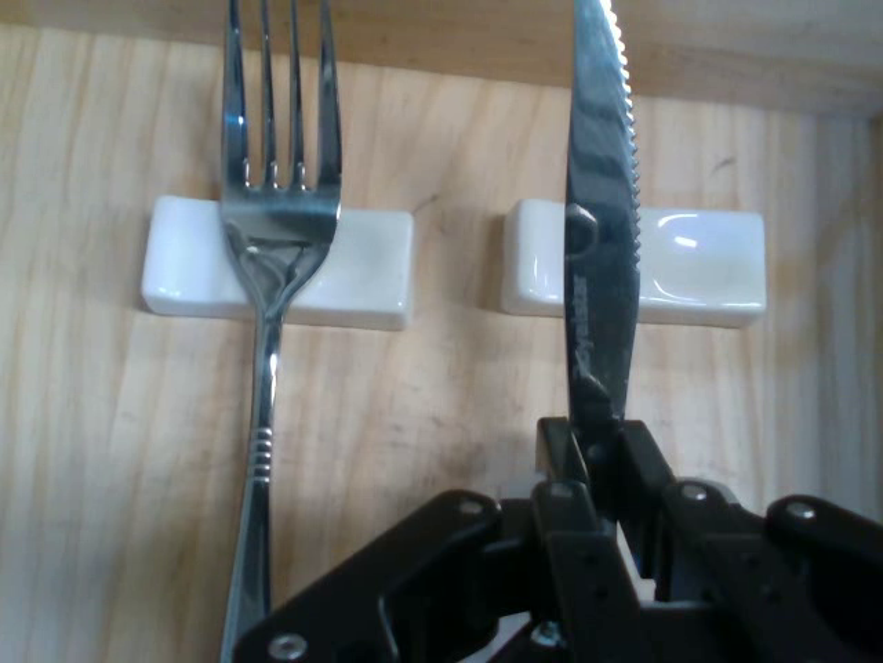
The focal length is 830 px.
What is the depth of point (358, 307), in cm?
23.4
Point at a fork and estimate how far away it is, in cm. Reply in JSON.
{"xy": [280, 227], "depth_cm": 22.4}
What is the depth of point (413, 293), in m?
0.250
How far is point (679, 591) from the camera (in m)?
0.131
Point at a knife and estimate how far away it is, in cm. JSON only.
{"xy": [602, 282], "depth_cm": 16.9}
